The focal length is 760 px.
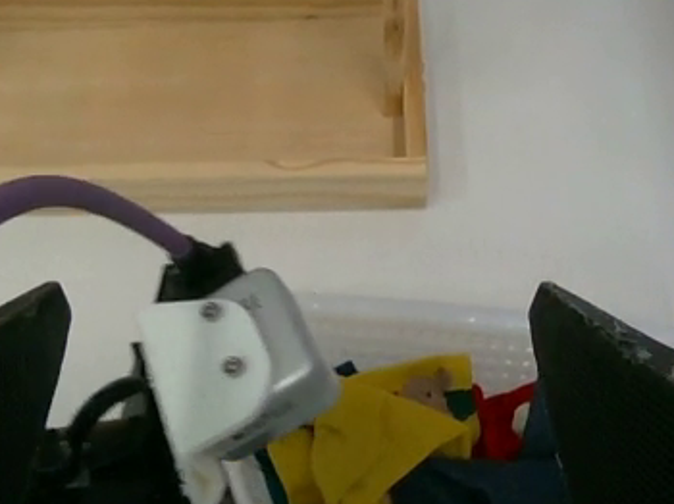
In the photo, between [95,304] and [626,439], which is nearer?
[626,439]

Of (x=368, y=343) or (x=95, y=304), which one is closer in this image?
(x=368, y=343)

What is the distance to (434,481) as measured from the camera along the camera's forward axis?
410 mm

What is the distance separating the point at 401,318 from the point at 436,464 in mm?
95

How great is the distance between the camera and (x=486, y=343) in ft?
1.527

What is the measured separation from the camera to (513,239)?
0.602 meters

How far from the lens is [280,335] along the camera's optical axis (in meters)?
0.212

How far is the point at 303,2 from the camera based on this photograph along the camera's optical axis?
71.1 centimetres

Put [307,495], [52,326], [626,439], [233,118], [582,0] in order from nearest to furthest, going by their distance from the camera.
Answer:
[626,439], [52,326], [307,495], [233,118], [582,0]

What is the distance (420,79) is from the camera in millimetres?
619

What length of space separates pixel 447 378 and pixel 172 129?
34.8cm

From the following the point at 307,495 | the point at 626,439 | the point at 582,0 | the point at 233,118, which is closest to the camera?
the point at 626,439

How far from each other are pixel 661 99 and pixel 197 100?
1.362 ft

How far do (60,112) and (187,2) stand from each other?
0.162 meters

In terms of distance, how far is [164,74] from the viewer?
2.301ft

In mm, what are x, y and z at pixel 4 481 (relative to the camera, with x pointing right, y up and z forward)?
(-52, -36, 120)

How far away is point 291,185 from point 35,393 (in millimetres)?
468

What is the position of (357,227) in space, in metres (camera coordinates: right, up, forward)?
(0.016, 0.020, 0.614)

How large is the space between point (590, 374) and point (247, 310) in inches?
4.53

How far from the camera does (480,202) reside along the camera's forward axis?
620 mm

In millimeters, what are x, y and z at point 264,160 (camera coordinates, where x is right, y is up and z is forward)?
(-57, 72, 590)

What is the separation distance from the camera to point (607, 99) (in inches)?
26.23

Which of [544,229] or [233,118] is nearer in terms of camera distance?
[544,229]
